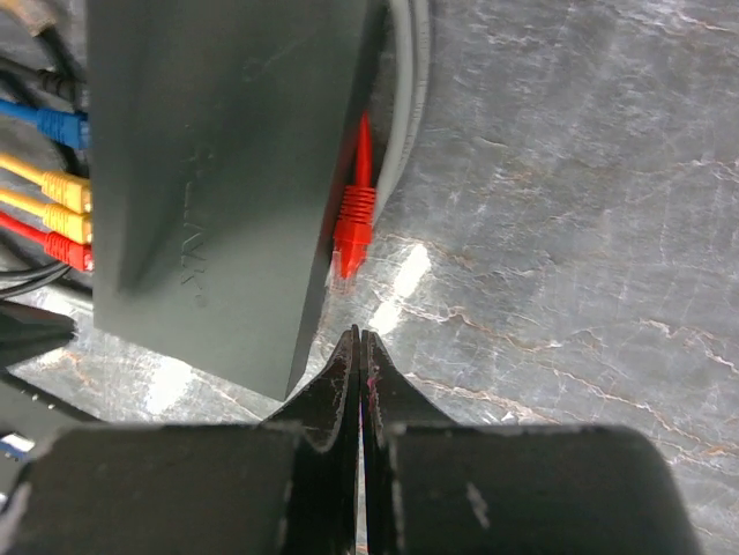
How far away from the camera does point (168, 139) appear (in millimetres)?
165

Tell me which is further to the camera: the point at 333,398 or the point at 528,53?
the point at 528,53

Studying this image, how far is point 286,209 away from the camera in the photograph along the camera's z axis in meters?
0.167

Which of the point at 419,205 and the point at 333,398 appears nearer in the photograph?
the point at 333,398

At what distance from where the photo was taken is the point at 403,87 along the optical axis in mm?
171

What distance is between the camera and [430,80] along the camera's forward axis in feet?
0.554

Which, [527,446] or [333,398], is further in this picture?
[333,398]

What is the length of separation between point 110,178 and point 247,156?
61mm

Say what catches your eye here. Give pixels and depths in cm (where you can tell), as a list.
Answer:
- blue plug (64, 125): 19.0 cm
- red plug (72, 254): 21.6 cm
- grey cable (407, 104)

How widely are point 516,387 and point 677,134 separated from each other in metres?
0.126

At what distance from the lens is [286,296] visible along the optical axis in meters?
0.182

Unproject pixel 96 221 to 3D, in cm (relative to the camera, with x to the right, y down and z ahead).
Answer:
(-11.3, -2.4, 18.7)

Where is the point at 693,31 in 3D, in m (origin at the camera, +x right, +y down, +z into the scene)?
(0.108, -0.081, 0.148)

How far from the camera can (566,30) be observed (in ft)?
0.505

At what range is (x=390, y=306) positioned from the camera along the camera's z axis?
21.3 centimetres

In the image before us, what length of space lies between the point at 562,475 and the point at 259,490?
0.071ft

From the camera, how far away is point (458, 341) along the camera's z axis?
21.4 centimetres

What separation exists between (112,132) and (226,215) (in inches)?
2.07
